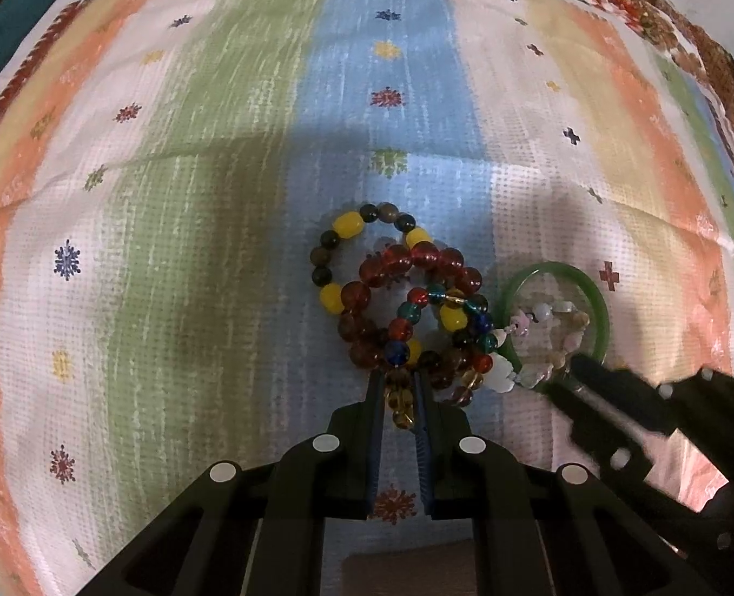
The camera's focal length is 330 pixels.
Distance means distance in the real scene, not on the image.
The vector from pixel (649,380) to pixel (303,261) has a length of 0.229 meters.
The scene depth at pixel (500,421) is 0.147 meters.
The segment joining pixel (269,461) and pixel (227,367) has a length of 0.046 meters.
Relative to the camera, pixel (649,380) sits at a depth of 0.157 meters.
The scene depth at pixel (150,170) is 0.152 meters.
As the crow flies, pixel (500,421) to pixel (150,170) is 0.235 meters.
